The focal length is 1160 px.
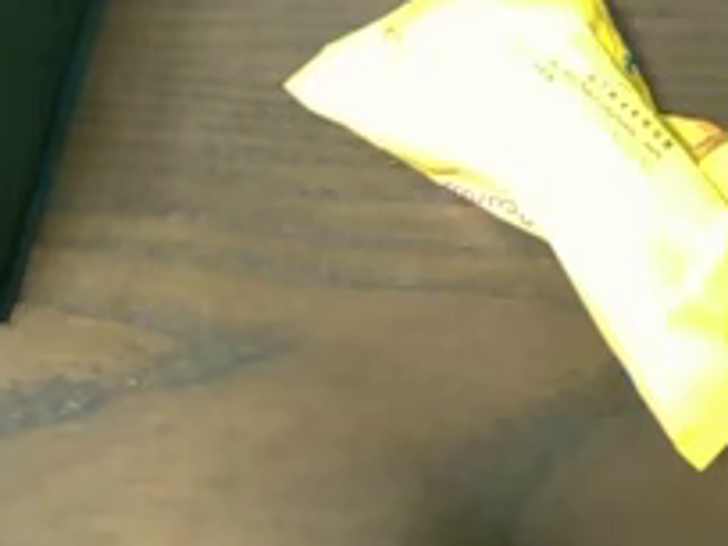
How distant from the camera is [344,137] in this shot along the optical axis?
9.69 inches

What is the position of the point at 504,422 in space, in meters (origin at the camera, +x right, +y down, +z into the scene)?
(0.026, 0.028, 0.213)

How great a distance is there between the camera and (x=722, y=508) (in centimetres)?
20.0

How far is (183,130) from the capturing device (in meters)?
0.251

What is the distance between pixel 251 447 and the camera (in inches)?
8.53

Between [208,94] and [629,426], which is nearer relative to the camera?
[629,426]

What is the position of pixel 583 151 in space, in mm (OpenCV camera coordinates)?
(38, -21, 198)

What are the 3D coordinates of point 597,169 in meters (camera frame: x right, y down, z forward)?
(0.040, -0.017, 0.195)

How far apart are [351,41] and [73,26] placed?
6.2 cm

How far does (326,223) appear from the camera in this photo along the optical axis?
0.237 m

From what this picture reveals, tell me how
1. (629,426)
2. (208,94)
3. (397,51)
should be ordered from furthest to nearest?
(208,94) > (397,51) > (629,426)

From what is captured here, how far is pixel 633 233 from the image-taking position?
7.48 inches

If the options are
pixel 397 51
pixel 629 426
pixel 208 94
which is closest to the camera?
pixel 629 426

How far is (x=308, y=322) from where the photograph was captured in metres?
0.227

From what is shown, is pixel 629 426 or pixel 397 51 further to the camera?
pixel 397 51

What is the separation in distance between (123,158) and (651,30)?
0.378 ft

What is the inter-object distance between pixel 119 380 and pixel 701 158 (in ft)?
0.379

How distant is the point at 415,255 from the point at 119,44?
0.084 metres

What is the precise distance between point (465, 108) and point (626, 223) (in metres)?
0.042

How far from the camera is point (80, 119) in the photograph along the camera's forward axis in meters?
0.255

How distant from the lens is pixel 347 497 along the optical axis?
0.689 ft

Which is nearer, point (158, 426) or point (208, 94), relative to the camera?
point (158, 426)

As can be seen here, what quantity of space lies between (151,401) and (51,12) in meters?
0.084
